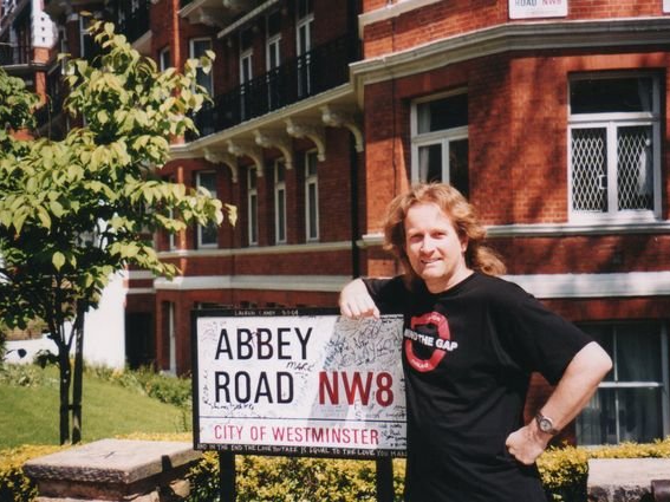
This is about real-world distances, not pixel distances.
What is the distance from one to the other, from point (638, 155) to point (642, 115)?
549 mm

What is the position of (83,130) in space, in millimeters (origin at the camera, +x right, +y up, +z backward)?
(-2442, 1169, -7436)

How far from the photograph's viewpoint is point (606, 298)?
1047 centimetres

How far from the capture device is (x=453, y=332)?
127 inches

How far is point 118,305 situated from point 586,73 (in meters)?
18.0

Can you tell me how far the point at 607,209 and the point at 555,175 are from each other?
3.09ft

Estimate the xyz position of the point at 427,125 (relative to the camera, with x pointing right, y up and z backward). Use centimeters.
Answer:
(145, 197, -1202)

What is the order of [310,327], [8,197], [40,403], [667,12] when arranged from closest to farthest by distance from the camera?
[310,327], [8,197], [667,12], [40,403]

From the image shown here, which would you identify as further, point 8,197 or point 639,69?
point 639,69

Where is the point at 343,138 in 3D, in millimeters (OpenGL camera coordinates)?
(173, 2343, -15992)

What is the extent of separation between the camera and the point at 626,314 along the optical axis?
10497mm

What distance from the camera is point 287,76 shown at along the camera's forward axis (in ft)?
58.1

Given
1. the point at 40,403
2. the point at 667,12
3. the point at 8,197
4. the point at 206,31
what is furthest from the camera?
the point at 206,31

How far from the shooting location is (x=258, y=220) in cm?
1994

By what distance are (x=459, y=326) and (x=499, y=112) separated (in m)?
7.91

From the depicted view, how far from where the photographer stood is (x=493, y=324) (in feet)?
10.4

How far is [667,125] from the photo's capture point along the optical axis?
10317mm

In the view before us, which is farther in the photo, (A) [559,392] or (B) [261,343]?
(B) [261,343]

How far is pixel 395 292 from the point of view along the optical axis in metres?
3.80

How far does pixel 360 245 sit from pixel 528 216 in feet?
15.6

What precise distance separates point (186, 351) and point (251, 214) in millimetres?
4865

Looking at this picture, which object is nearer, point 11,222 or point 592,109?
point 11,222

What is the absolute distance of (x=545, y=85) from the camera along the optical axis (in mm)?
10420
